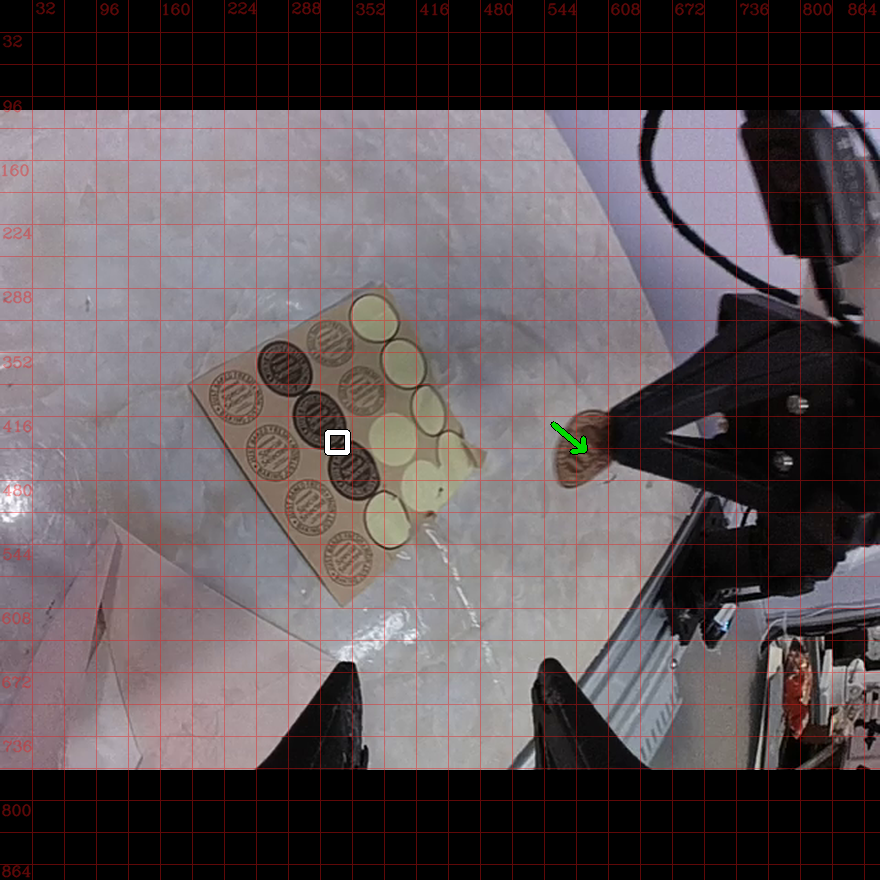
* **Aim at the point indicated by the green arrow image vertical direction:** up
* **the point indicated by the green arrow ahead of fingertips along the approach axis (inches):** 2.4
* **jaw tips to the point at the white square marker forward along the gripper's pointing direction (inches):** 5.3
